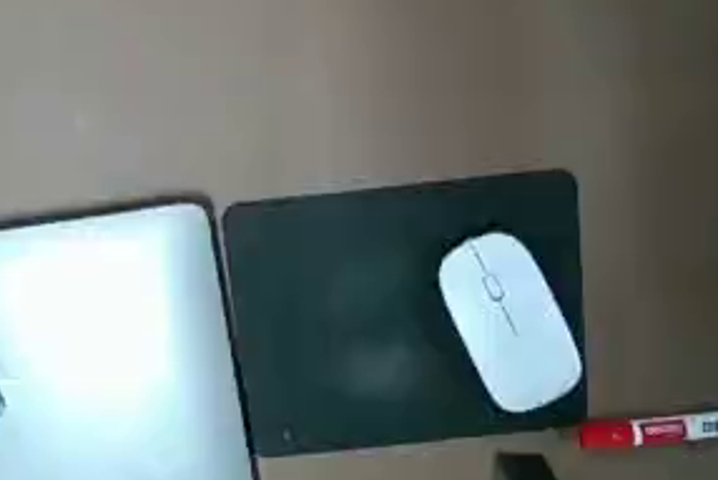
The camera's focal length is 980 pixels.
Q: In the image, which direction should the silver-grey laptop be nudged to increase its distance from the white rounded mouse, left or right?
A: left
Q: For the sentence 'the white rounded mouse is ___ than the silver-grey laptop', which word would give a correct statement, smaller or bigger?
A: smaller
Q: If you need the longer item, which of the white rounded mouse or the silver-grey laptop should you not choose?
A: the white rounded mouse
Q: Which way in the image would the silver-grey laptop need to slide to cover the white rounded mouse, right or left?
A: right
